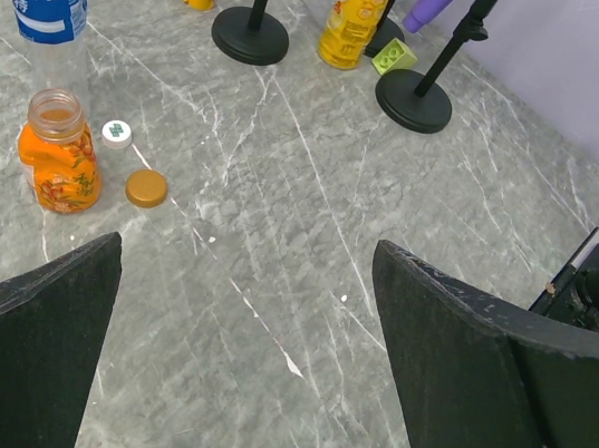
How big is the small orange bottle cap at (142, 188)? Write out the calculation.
True size ~ 3.9 cm
Edge pixels: (125, 188), (166, 188)
Size in pixels = 166 - 125 = 41 px
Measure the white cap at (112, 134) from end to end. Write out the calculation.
True size ~ 2.9 cm
Edge pixels: (102, 134), (131, 134)
Size in pixels = 131 - 102 = 29 px
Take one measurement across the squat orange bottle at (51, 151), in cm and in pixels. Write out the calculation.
True size ~ 5.8 cm
Edge pixels: (20, 159), (92, 143)
Size in pixels = sqrt((92 - 20)**2 + (159 - 143)**2) = 74 px
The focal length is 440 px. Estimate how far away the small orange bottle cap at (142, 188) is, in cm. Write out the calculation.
Distance from the camera = focal length * true size / size in pixels = 440 * 3.9 / 41 = 41.9 cm
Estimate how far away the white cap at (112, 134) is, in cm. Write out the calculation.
Distance from the camera = focal length * true size / size in pixels = 440 * 2.9 / 29 = 44.0 cm
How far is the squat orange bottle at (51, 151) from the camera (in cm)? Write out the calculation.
Distance from the camera = focal length * true size / size in pixels = 440 * 5.8 / 74 = 34.5 cm
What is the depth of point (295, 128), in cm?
54.1
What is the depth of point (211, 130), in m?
0.51
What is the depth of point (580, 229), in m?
0.58
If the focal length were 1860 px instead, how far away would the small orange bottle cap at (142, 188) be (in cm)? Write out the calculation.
Distance from the camera = focal length * true size / size in pixels = 1860 * 3.9 / 41 = 176.9 cm
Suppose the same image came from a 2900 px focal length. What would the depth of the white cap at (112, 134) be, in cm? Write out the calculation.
Distance from the camera = focal length * true size / size in pixels = 2900 * 2.9 / 29 = 290.0 cm
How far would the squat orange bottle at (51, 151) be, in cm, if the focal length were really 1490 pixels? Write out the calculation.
Distance from the camera = focal length * true size / size in pixels = 1490 * 5.8 / 74 = 116.8 cm
